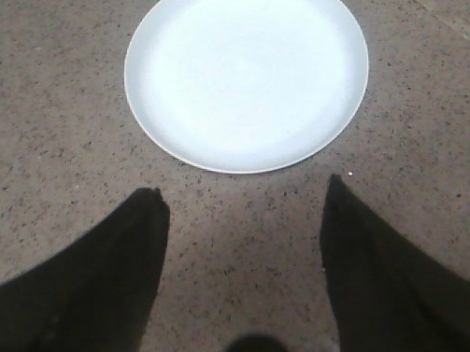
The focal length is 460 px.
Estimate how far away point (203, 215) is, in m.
0.31
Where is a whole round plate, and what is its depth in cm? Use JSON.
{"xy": [246, 67], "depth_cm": 36.0}
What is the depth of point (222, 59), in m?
0.36
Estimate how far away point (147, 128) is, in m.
0.32
